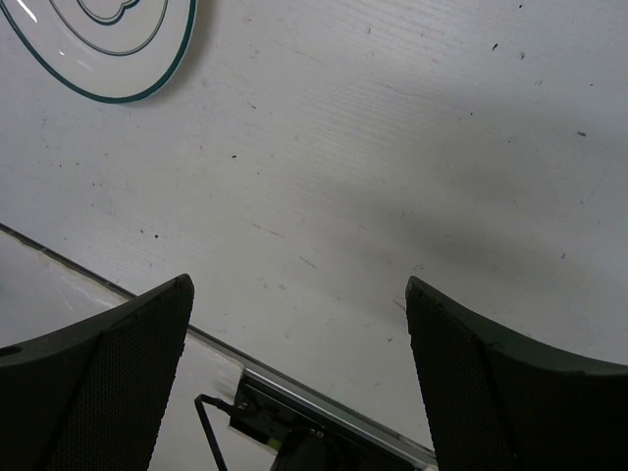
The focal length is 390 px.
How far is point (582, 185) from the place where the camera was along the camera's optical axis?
21.0 centimetres

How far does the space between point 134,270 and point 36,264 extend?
160 millimetres

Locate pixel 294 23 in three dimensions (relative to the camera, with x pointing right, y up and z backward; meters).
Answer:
(-0.012, 0.130, -0.227)

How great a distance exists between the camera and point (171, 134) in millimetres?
299

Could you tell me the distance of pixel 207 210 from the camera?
32.3 cm

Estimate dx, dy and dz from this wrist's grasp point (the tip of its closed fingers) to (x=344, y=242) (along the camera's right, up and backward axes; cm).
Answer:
(2.9, 1.5, -13.8)

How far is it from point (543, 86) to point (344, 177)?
0.123 metres

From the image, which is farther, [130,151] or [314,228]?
[130,151]

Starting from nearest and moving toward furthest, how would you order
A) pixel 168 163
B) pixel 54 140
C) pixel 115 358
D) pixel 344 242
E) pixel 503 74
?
1. pixel 115 358
2. pixel 503 74
3. pixel 344 242
4. pixel 168 163
5. pixel 54 140

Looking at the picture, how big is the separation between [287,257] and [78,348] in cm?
23.7

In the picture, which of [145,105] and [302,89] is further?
[145,105]

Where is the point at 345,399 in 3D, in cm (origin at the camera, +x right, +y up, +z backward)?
(3.1, -15.4, -37.2)

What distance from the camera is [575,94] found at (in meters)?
0.192

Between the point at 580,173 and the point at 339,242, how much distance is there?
0.510ft

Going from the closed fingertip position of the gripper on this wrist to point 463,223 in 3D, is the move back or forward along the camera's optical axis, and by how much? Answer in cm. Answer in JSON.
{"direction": "forward", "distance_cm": 9.7}

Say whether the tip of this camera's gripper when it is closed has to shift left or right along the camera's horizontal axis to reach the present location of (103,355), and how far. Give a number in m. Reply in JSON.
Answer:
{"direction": "left", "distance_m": 0.042}

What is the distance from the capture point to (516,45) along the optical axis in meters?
0.192

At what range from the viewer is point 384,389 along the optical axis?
345 millimetres

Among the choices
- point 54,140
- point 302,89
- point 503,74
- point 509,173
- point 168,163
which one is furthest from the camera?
point 54,140

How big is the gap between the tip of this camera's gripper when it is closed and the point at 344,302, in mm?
171

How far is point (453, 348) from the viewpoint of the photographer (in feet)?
0.319

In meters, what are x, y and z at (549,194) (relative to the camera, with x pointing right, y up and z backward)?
(0.135, 0.027, -0.219)

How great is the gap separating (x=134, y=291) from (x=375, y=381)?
0.271 meters

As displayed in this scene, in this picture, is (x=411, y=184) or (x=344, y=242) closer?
(x=411, y=184)

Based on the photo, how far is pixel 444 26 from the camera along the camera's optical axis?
7.86 inches

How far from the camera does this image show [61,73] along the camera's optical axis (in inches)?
11.98

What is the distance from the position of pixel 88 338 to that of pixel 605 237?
0.840ft
